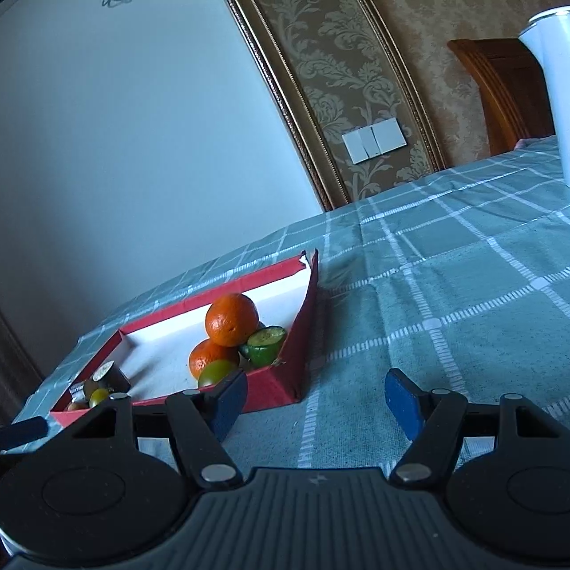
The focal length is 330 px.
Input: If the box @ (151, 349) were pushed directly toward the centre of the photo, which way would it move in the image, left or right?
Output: right
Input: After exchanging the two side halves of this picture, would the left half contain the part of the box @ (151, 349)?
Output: no
